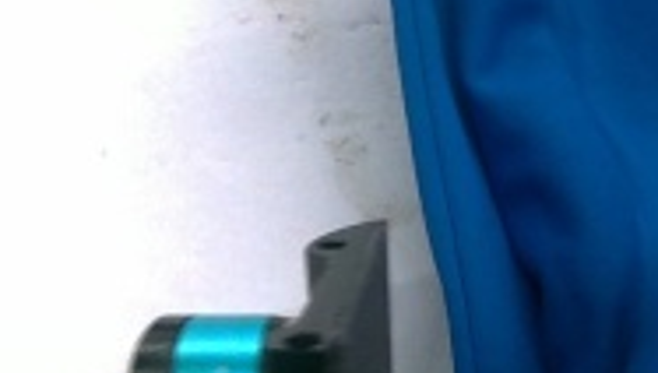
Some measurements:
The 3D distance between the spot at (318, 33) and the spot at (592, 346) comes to 98 millimetres.
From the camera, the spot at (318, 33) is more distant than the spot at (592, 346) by 69 millimetres.
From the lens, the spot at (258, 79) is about 167 millimetres away.
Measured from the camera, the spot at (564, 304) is 112 millimetres away.
